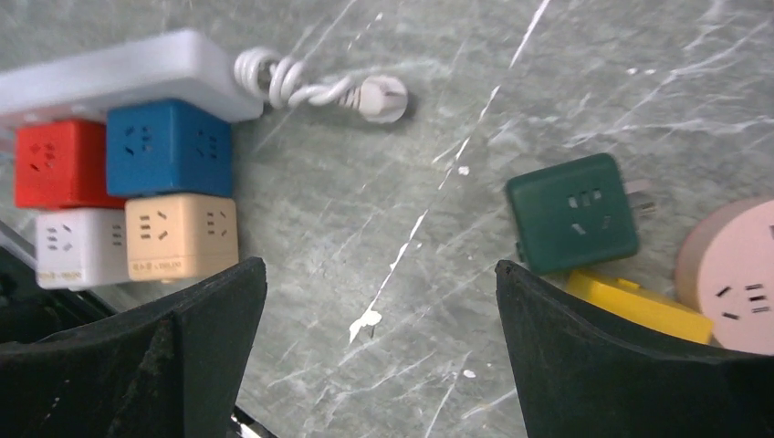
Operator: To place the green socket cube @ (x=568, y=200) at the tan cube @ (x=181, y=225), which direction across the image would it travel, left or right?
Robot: left
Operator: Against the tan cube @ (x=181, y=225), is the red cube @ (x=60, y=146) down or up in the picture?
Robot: up
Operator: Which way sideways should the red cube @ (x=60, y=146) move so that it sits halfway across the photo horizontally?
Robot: right
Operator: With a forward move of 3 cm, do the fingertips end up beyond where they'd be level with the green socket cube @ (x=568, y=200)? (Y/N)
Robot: N.
